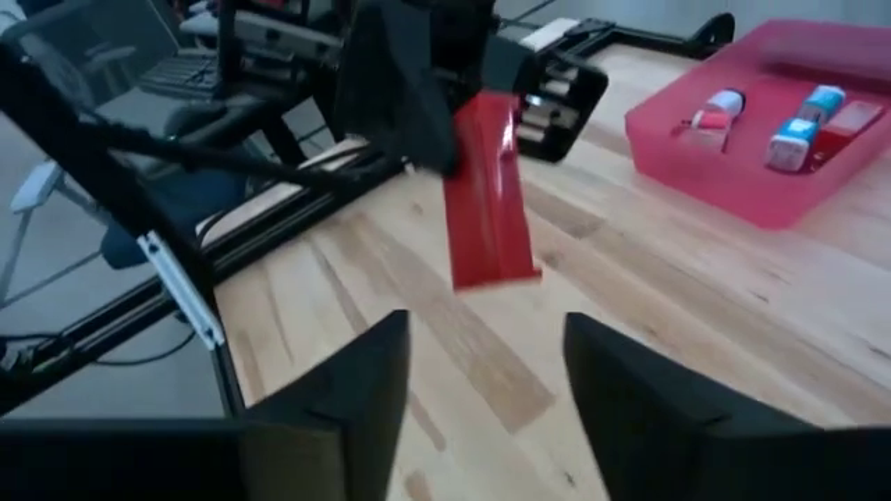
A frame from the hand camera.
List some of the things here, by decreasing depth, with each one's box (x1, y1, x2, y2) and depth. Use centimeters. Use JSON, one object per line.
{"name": "pink plastic bin", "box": [625, 21, 891, 228], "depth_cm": 55.2}
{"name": "red packet", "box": [810, 100, 884, 171], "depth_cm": 41.0}
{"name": "red packet", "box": [443, 92, 542, 291], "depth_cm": 14.3}

